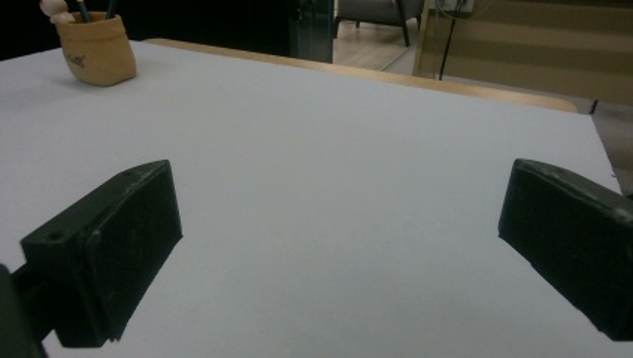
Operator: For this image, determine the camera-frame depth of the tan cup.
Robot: 392 millimeters
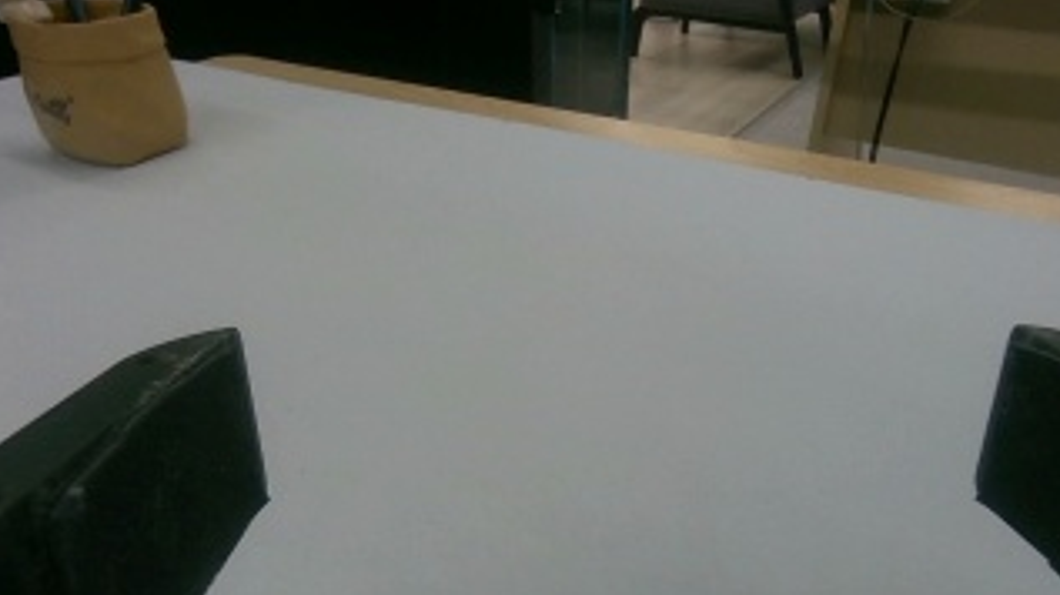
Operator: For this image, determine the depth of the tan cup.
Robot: 387 millimeters
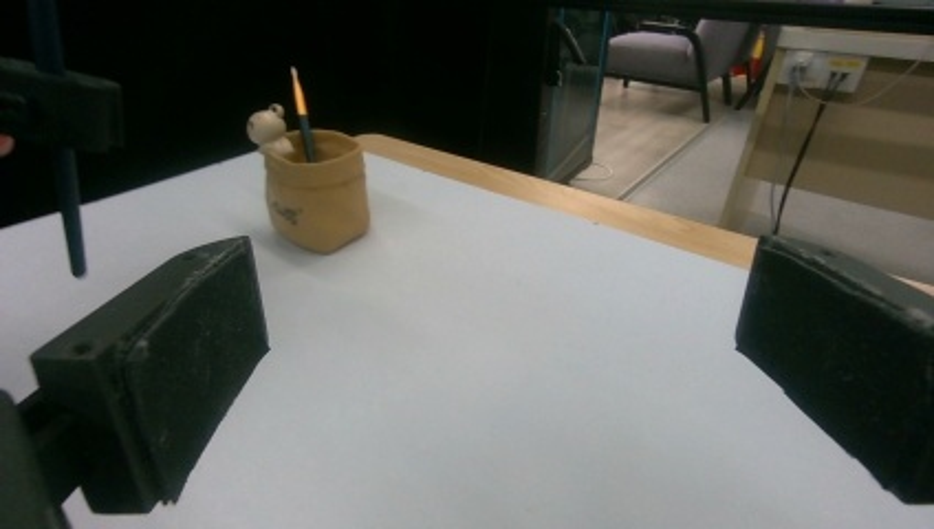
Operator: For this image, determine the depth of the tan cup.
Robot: 351 millimeters
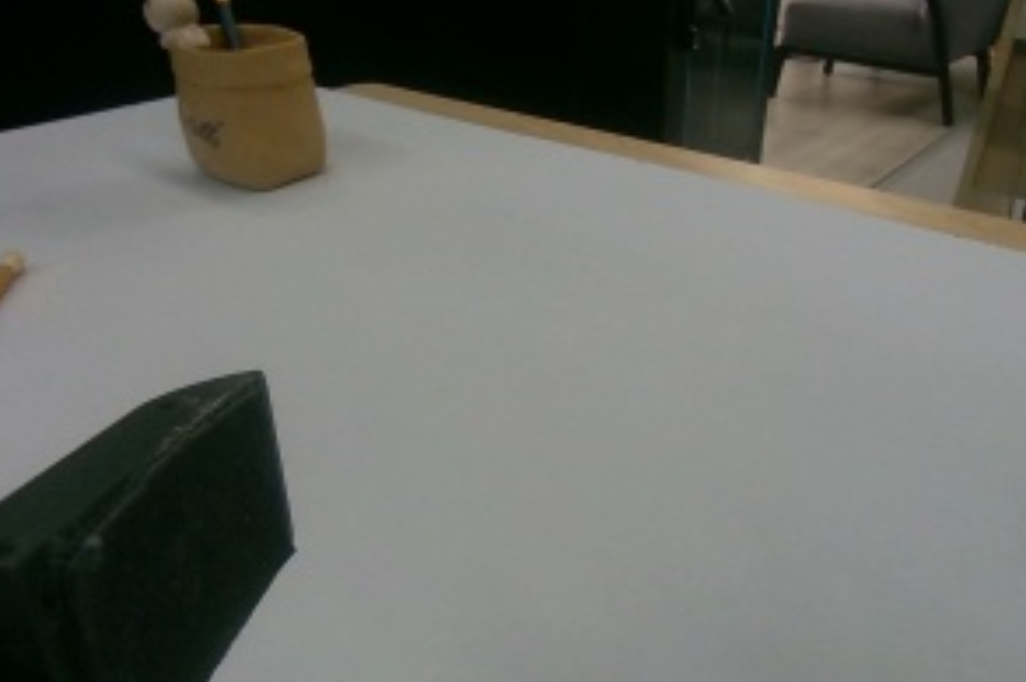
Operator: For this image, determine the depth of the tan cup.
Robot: 414 millimeters
